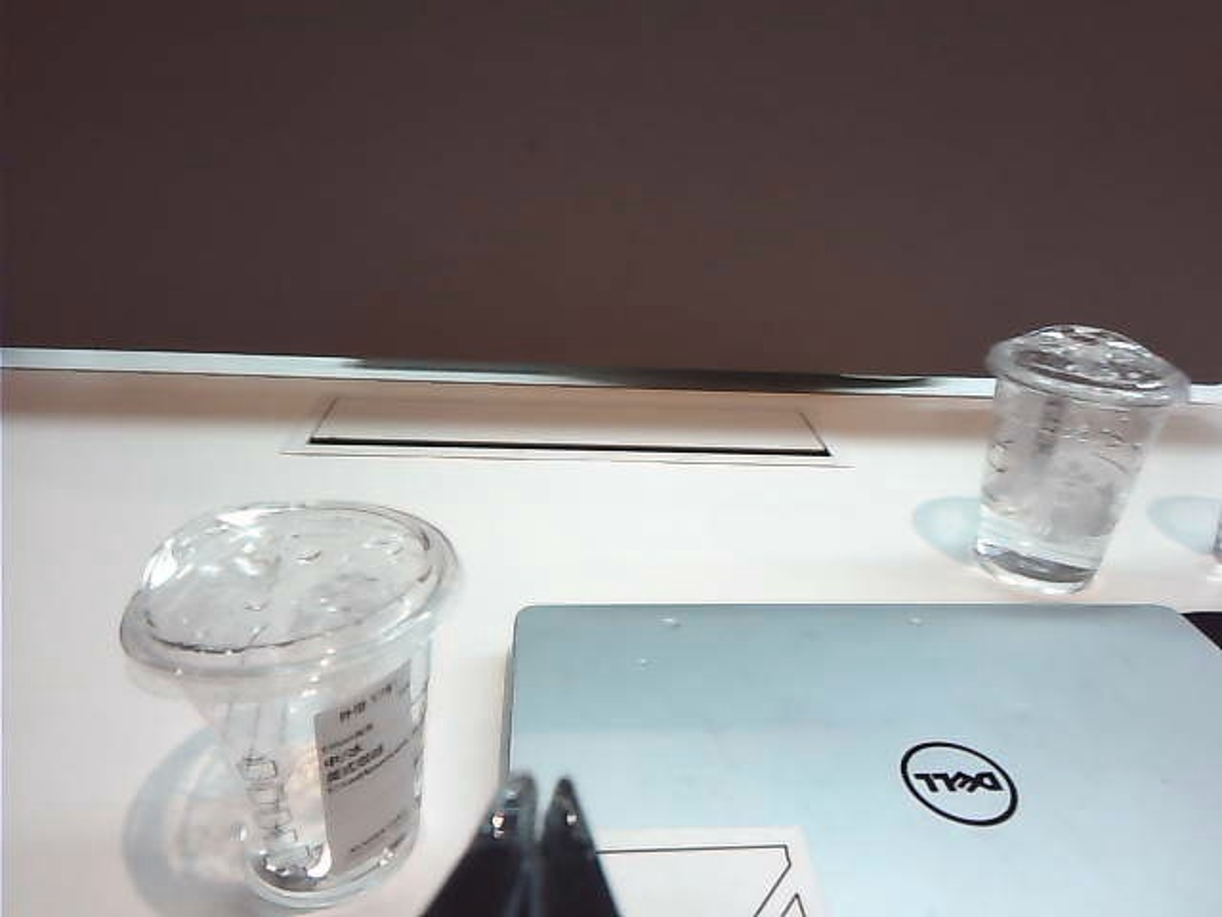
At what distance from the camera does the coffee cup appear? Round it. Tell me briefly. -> 9 in or so.
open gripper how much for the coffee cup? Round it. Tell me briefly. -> Just about 3 in.
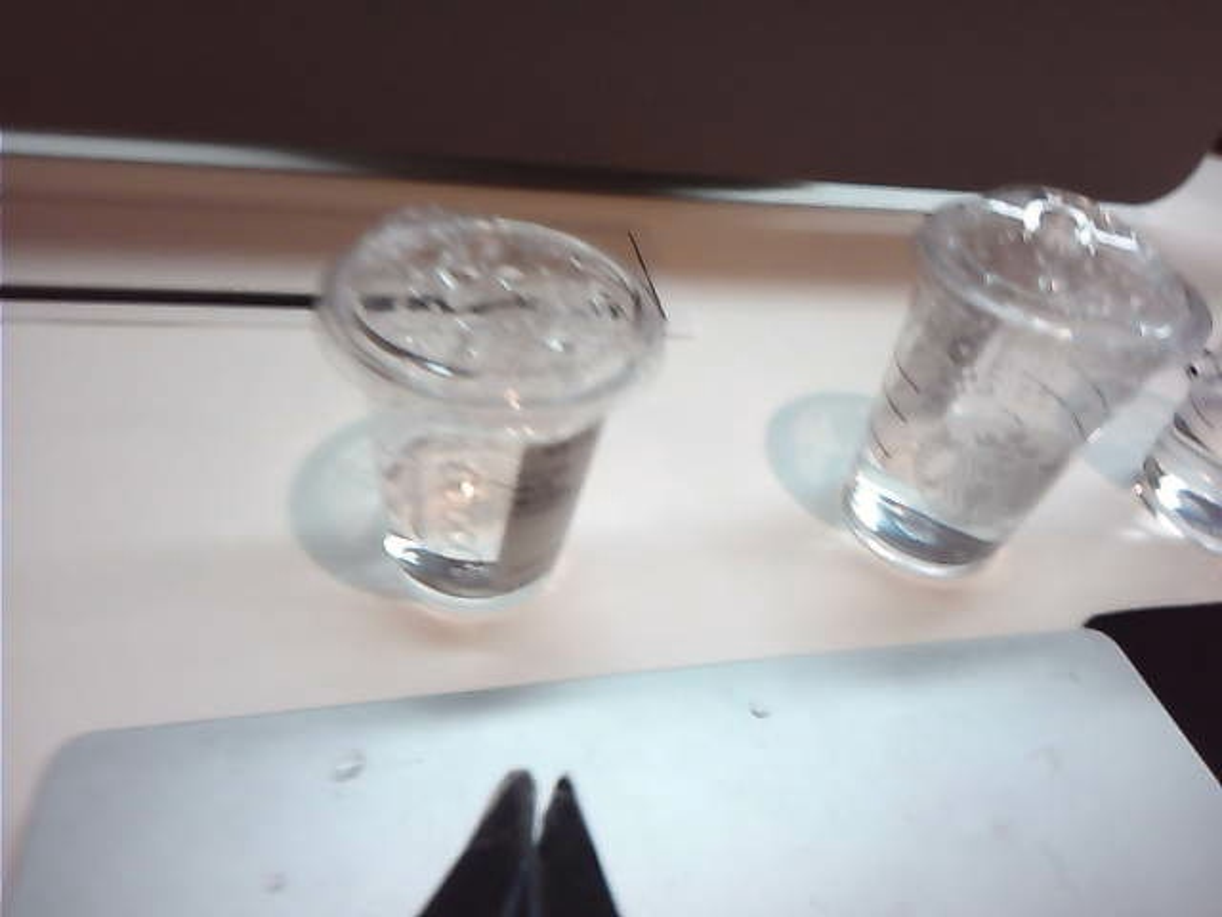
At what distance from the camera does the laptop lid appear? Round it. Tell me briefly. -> 9 in or so.
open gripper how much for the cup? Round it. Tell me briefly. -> Just about 3 in.
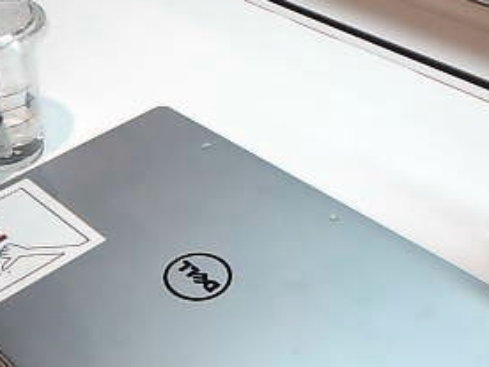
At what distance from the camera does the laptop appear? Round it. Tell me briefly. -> 17 in or so.
